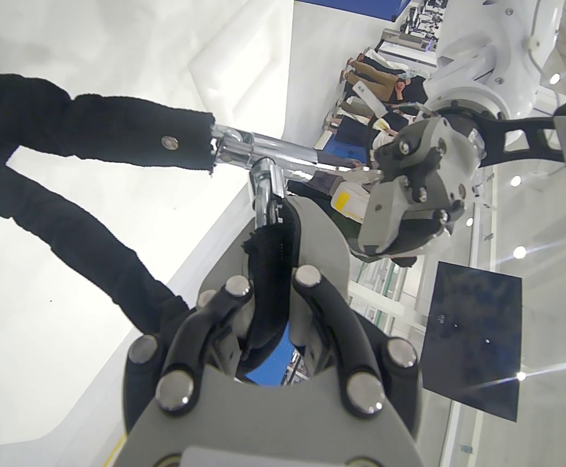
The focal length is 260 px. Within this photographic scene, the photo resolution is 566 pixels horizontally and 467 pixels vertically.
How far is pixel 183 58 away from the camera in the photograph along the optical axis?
363mm

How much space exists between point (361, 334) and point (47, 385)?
582mm

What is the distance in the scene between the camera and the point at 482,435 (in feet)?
10.87

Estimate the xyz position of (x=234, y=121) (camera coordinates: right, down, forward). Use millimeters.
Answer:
(-89, -225, 500)

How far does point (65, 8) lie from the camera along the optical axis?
204mm

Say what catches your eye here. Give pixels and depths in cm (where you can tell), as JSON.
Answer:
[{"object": "lock", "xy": [270, 150], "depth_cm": 11.7}, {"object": "black fabric sleeve", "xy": [76, 120]}]

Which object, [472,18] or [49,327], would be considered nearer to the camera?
[472,18]

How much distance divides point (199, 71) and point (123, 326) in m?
0.53

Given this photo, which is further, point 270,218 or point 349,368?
point 270,218

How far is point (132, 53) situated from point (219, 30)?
0.17 meters

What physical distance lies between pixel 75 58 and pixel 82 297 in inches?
13.83

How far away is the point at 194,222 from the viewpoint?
0.64 metres

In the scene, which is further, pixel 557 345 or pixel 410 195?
pixel 557 345

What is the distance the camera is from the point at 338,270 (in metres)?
0.09

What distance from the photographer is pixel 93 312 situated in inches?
17.38

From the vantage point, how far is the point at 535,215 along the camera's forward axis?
3.97 meters

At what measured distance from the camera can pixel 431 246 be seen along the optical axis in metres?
0.15

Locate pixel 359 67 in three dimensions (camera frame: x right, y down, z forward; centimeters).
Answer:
(122.9, -255.8, 383.3)
